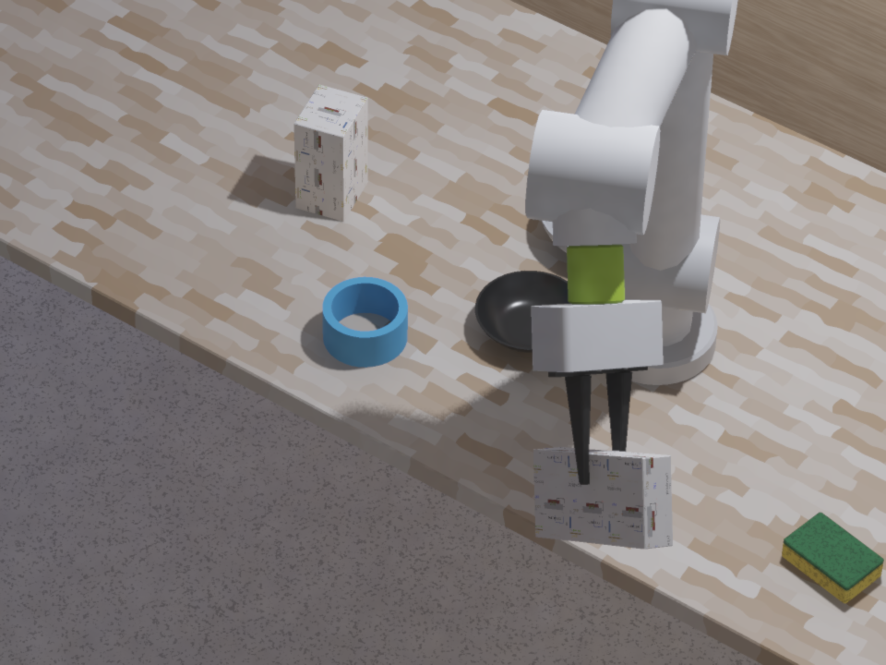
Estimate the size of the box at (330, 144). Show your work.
Physical size ~ 15.4 cm
Edges: (330, 88), (330, 217)
Size in the image = 217 - 88 = 129 px
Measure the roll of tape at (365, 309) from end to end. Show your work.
Physical size ~ 10.6 cm
Edges: (365, 277), (365, 367)
Size in the image = 367 - 277 = 90 px
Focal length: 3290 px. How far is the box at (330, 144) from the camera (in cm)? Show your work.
Distance from the camera = focal length * physical size / size in the image = 3290 * 15.4 / 129 = 392.8 cm
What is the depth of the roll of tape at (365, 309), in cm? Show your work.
Distance from the camera = focal length * physical size / size in the image = 3290 * 10.6 / 90 = 387.5 cm
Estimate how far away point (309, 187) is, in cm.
384.5
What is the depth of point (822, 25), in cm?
416.4
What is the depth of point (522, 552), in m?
4.592
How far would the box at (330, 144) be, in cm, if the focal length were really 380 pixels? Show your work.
Distance from the camera = focal length * physical size / size in the image = 380 * 15.4 / 129 = 45.4 cm
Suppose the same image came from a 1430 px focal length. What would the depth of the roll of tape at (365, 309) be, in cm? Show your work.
Distance from the camera = focal length * physical size / size in the image = 1430 * 10.6 / 90 = 168.4 cm
